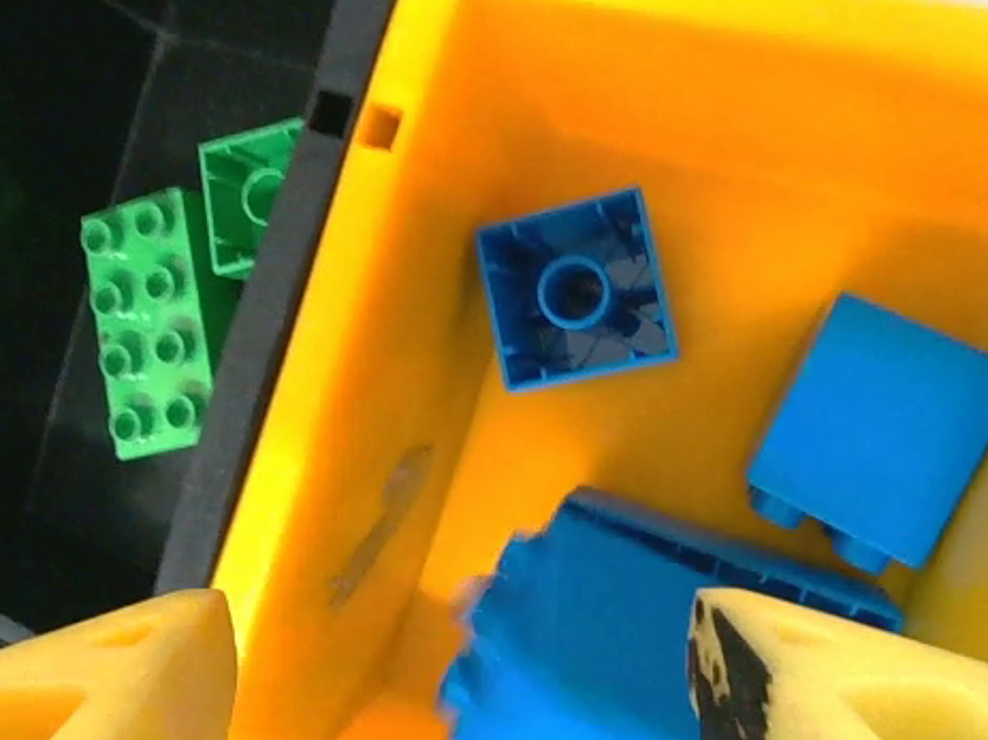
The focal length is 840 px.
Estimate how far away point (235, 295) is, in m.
0.216
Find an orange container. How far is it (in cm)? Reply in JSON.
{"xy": [918, 156], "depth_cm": 13.8}
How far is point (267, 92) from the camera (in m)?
0.226
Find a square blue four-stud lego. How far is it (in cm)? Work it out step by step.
Location: (880, 433)
Edge pixels: (828, 532), (935, 330)
Size in pixels = √((935 − 828)² + (532 − 330)²) = 229 px
Real size ≈ 4.0 cm
Distance = focal length × real size / size in pixels = 840 × 4.0 / 229 = 14.7 cm
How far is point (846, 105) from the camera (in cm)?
12.9
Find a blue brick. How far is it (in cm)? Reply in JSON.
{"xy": [568, 687], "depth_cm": 13.2}
